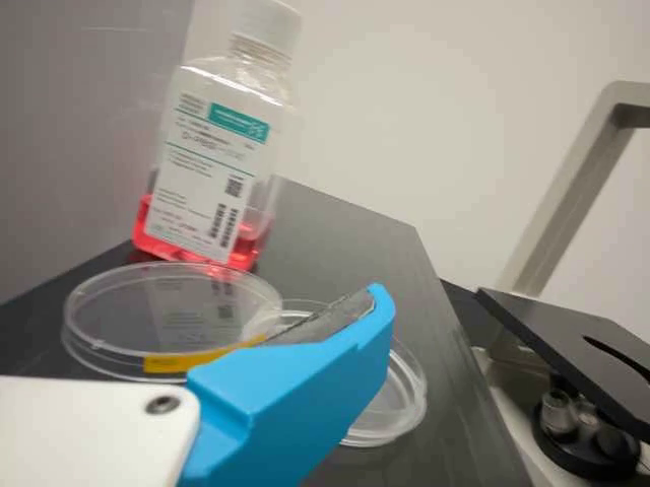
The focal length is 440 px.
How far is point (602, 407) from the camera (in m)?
0.273
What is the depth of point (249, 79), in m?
0.255
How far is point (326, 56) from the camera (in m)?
0.942
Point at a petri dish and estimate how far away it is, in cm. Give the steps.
Location: (145, 322)
Edge pixels: (64, 322), (275, 322)
Span in the image = 275 − 64 = 211 px
Real span ≈ 9.7 cm
Distance from the camera = focal length × real span / span in the image = 440 × 9.7 / 211 = 20.2 cm
